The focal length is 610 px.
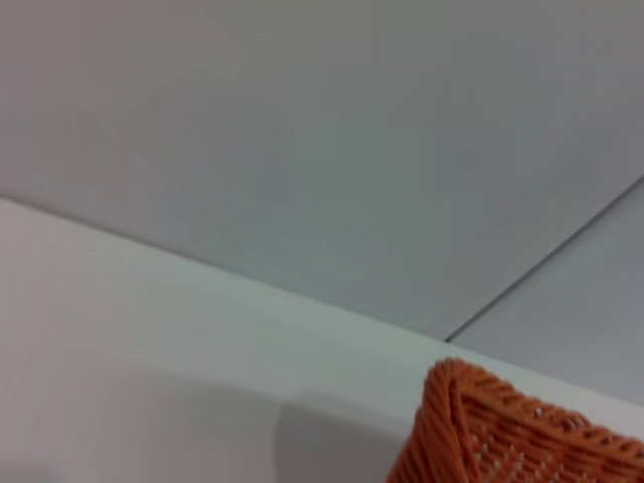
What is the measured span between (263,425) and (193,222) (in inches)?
4.78

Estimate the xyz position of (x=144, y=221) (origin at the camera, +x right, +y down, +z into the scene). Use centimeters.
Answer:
(-9.8, -1.3, 35.4)

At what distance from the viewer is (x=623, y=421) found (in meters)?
0.565

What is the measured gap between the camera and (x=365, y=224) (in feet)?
1.234

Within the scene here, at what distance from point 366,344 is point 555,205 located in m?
0.155

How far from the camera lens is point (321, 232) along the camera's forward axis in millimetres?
377

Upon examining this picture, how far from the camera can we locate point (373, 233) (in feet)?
1.259

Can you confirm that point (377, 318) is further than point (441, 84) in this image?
Yes

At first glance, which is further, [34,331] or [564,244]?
[564,244]

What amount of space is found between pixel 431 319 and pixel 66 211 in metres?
0.265

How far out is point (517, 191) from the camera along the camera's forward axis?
362 millimetres

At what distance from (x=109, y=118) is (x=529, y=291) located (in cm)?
30.9

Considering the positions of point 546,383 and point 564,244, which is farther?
point 546,383

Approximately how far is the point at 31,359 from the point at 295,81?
0.583 feet

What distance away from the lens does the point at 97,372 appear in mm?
297

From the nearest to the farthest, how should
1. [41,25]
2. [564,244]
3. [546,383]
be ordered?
[41,25], [564,244], [546,383]

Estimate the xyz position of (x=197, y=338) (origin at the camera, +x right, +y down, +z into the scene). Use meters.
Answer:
(-0.066, 0.053, 0.347)

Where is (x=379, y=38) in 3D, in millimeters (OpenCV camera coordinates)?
(29, -93, 280)

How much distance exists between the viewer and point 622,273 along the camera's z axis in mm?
428

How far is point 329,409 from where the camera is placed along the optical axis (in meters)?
0.371

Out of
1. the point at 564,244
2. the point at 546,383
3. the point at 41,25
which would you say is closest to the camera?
the point at 41,25

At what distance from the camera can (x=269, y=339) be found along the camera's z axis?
0.381 m

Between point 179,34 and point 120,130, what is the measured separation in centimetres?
6.3
